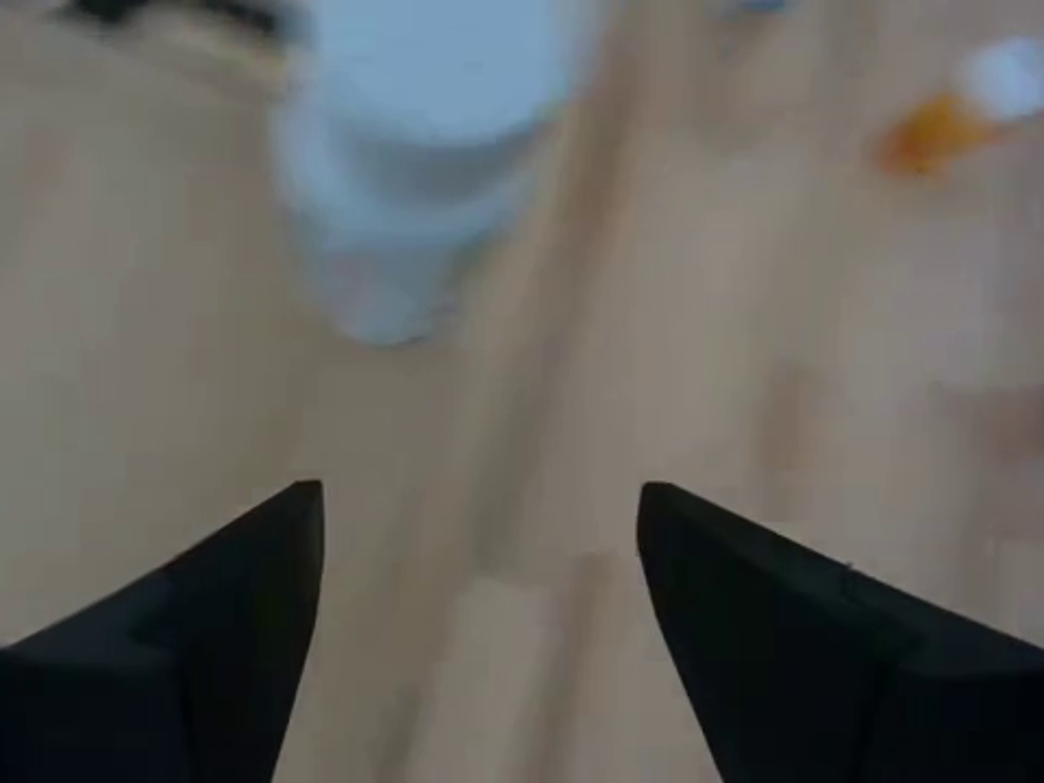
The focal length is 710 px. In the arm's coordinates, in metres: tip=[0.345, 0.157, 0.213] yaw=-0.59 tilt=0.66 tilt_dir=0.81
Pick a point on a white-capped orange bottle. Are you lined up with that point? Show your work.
White-capped orange bottle: pixel (1008, 85)
Spot straight below the gripper: (392, 582)
Gap right in the image ≈ 0.310 m
Gap up in the image ≈ 0.246 m
Image right, in the arm's axes = (cos(yaw), sin(yaw)) = (cos(-0.59), sin(-0.59)) = (0.831, -0.556)
Image up, in the arm's axes = (-sin(yaw), cos(yaw)) = (0.556, 0.831)
Move = gap right · image right + gap up · image up = 0.310 · (0.831, -0.556) + 0.246 · (0.556, 0.831) = (0.394, 0.032) m
Target = tip + move = (0.345, 0.157) + (0.394, 0.032) = (0.739, 0.189) m
Length of the move = √(0.394² + 0.032²) = 0.395 m
Lined up (within 0.02 m)? 0.395 ≥ 0.02, so no
